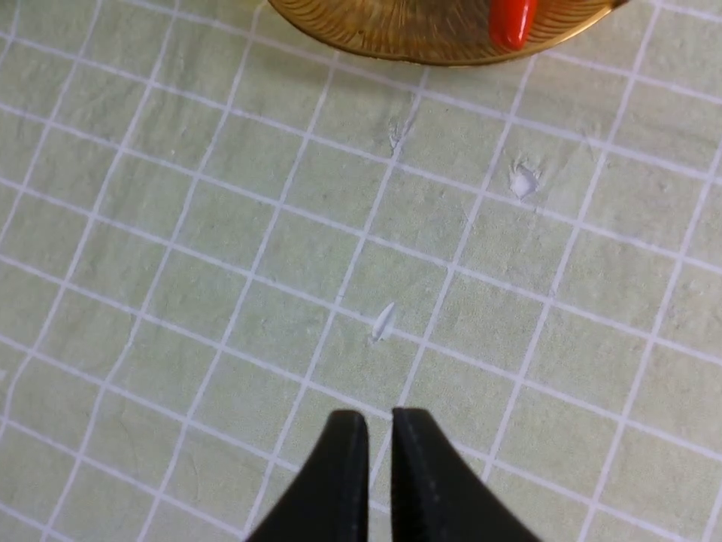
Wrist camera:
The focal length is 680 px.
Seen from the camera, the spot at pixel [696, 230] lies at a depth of 32cm.
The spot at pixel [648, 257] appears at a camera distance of 33cm.
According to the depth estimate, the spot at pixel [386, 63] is 36cm from the camera.
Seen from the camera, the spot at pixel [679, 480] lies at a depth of 31cm.
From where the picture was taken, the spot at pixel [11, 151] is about 39cm away.
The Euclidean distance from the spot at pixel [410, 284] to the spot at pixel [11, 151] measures 24cm.
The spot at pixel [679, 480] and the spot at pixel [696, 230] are 12cm apart.
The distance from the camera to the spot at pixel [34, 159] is 39cm.
